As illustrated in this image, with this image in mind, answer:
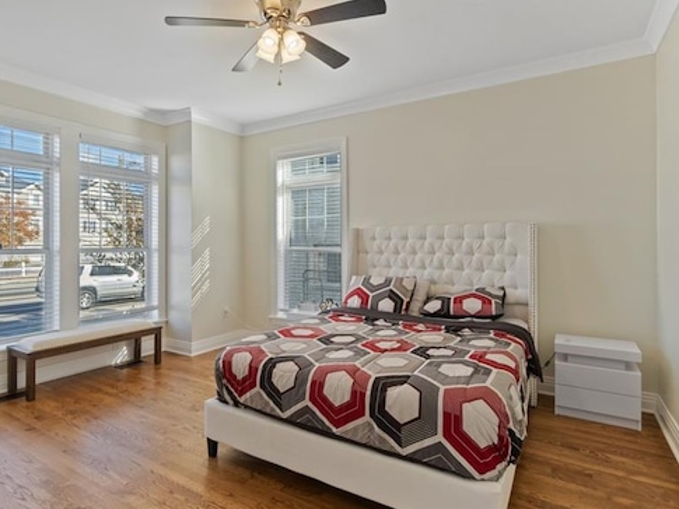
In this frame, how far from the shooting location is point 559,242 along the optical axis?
3.54 m

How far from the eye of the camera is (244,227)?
17.7ft

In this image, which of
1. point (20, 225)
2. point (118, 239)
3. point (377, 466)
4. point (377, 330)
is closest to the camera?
point (377, 466)

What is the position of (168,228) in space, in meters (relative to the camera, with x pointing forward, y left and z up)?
(4.86, 2.10, 0.32)

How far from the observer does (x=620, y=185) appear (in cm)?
331

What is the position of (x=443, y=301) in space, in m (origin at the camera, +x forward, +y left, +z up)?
(3.50, -0.87, -0.40)

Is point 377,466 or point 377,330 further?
point 377,330

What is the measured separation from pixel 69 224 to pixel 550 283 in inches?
179

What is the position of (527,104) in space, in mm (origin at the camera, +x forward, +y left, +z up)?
(3634, -1640, 1325)

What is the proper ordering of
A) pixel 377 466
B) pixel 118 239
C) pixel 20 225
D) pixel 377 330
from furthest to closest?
pixel 118 239
pixel 20 225
pixel 377 330
pixel 377 466

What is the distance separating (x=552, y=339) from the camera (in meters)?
3.58

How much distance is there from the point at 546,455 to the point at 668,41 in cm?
284

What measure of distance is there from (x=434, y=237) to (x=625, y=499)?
2.37 m

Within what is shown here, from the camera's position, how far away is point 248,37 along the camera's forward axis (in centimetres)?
296

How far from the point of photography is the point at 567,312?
3.52m

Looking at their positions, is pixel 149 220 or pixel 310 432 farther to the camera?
pixel 149 220

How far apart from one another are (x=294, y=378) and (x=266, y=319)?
123 inches

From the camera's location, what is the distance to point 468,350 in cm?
249

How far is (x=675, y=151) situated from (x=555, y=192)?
35.4 inches

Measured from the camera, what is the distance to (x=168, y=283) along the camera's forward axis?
4.87m

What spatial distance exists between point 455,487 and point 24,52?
13.9 feet

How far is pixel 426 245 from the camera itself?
4023mm

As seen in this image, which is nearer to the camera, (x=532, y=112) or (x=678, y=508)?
(x=678, y=508)
